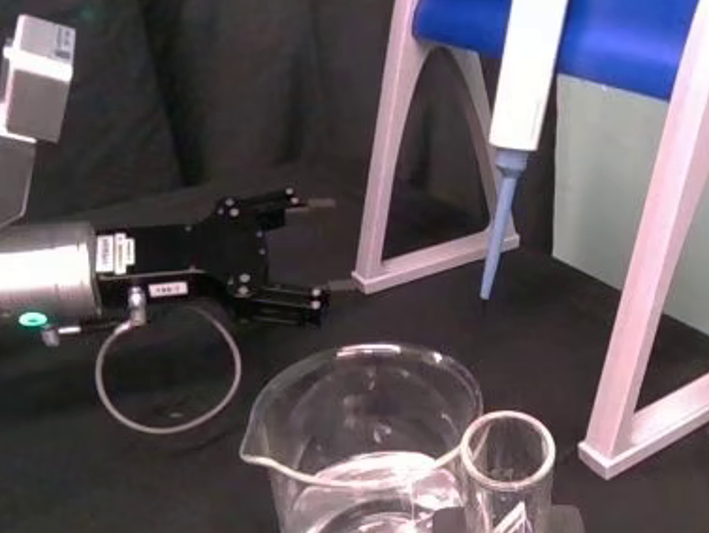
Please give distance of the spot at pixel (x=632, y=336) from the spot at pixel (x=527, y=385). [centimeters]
13.9 centimeters.
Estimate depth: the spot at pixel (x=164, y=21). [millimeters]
849 millimeters.
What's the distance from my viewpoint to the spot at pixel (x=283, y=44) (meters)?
0.903 meters.
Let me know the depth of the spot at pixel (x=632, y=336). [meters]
0.386 meters.
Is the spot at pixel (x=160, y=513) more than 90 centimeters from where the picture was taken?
No.
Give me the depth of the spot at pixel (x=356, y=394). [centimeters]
35.2 centimeters.
